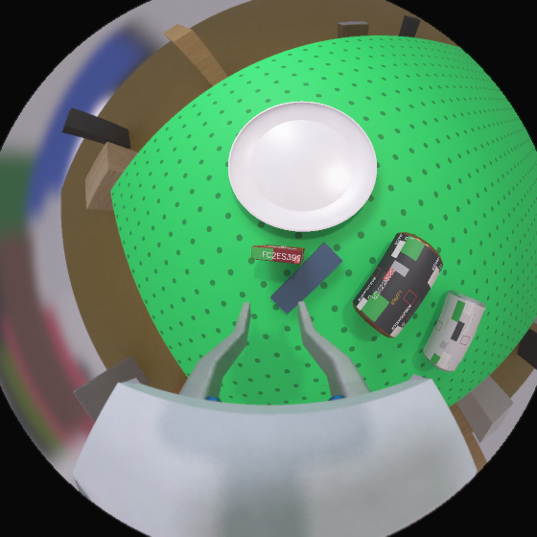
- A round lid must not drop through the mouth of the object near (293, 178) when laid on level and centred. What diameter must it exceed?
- 19.9 cm.
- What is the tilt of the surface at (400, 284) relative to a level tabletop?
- 28 deg.
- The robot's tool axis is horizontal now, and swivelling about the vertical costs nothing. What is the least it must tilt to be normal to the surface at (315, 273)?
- 90 deg.
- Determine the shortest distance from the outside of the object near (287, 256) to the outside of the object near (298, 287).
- 0.4 cm.
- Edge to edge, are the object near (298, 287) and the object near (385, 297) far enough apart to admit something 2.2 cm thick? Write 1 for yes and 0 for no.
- 1
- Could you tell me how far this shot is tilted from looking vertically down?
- 16 deg.
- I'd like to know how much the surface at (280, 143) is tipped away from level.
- 0 deg.
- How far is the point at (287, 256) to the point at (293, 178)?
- 11.9 cm.
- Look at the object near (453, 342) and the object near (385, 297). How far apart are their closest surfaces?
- 5.8 cm.
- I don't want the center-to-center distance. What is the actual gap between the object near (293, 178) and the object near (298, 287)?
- 1.6 cm.
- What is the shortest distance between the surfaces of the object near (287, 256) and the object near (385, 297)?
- 8.0 cm.
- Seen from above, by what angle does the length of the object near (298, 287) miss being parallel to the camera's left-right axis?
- 47 deg.
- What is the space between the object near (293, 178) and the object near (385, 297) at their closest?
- 5.4 cm.
